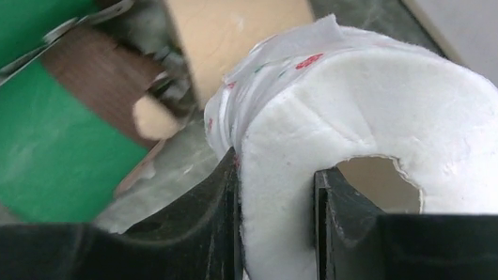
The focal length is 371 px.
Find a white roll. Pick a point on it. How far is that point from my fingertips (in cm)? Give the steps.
Where the fingertips would meet: at (293, 155), depth ≈ 14.9 cm
White roll: at (369, 127), depth ≈ 11.5 cm
Ahead = object depth - fingertip depth = 11.5 - 14.9 = -3.4 cm
Right of the fingertips ≈ 2.4 cm
Down from the fingertips ≈ -1.3 cm
Total distance = √(ahead² + right² + down²) = √((-3.4)² + 2.4² + (-1.3)²) = 4.4 cm
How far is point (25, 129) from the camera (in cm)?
24.2
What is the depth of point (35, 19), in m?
0.26
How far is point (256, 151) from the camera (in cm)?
11.1
